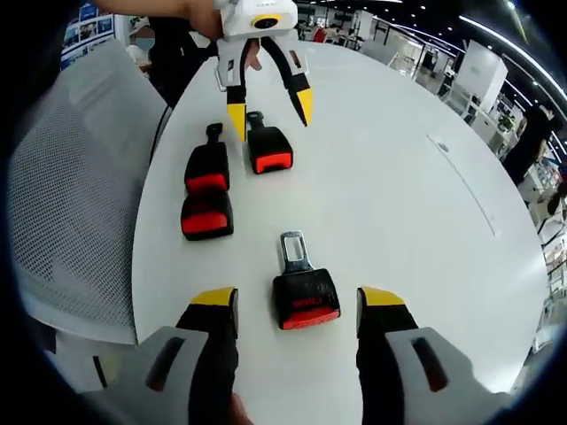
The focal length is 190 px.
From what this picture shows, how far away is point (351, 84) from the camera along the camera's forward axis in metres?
0.450

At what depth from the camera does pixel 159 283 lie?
0.476 ft

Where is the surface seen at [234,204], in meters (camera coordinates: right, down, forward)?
(-0.061, -0.008, 0.204)

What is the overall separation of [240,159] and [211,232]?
12.0cm

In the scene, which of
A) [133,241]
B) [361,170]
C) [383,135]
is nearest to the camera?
[133,241]

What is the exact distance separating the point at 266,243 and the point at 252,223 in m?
0.027

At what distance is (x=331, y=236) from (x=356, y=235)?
29 millimetres

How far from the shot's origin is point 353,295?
16.1cm

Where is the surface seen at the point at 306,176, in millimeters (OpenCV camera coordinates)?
(22, -45, 236)

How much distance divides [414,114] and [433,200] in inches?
13.65

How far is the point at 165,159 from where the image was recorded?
239mm

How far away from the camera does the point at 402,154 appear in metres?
0.293

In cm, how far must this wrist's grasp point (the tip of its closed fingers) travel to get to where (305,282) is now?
2.0

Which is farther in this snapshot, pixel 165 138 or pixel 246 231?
pixel 165 138

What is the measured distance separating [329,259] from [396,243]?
0.292 feet

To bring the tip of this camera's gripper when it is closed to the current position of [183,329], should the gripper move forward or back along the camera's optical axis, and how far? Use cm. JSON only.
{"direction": "back", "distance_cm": 6.6}

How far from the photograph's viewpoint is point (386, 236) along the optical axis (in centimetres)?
19.8

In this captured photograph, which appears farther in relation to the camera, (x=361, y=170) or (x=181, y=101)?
(x=181, y=101)

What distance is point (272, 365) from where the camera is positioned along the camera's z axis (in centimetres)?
12.0

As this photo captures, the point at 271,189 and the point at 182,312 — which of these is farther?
the point at 271,189

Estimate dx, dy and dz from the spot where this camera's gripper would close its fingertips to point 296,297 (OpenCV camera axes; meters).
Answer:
(0.002, 0.004, 0.009)

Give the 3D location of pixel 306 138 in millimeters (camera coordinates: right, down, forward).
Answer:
(27, -117, 280)

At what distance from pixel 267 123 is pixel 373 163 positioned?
0.614 feet

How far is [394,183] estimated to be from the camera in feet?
0.812

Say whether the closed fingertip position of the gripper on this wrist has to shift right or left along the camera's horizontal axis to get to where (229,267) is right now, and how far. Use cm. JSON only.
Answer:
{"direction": "left", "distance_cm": 6.0}

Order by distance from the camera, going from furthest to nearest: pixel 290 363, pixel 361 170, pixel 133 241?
pixel 361 170 → pixel 133 241 → pixel 290 363

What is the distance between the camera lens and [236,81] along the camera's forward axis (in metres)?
0.162
